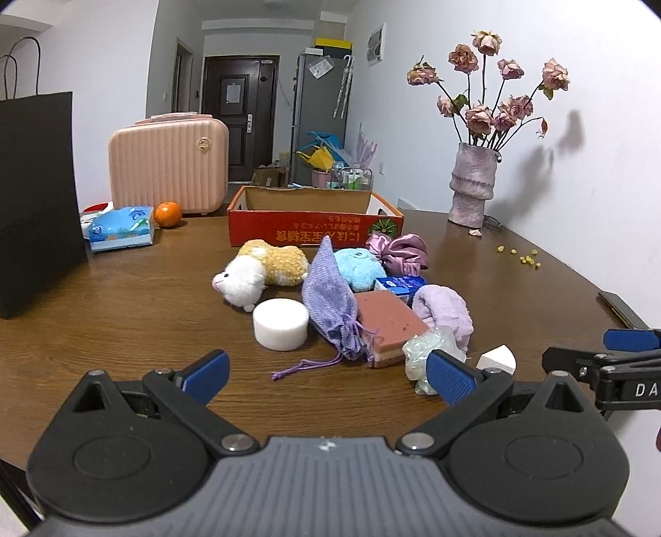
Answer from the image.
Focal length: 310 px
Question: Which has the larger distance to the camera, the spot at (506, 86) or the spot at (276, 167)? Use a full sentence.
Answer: As for the spot at (506, 86) and the spot at (276, 167), the farther away is the spot at (276, 167).

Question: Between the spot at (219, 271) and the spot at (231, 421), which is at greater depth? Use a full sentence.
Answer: Of the spot at (219, 271) and the spot at (231, 421), the one farther from the camera is the spot at (219, 271).

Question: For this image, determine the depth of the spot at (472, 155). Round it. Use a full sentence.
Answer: As far as I can tell, the spot at (472, 155) is 0.74 m from the camera.

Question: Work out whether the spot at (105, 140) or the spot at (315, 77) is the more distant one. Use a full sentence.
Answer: Looking at the spot at (105, 140) and the spot at (315, 77), the one further back is the spot at (315, 77).

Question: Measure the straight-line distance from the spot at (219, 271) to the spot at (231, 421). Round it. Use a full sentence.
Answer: The segment joining the spot at (219, 271) and the spot at (231, 421) has a length of 0.29 m.

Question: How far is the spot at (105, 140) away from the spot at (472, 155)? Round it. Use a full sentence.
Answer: The spot at (105, 140) and the spot at (472, 155) are 3.08 m apart.

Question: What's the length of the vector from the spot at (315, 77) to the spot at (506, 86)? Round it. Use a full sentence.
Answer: The real-world distance between the spot at (315, 77) and the spot at (506, 86) is approximately 2.50 m.

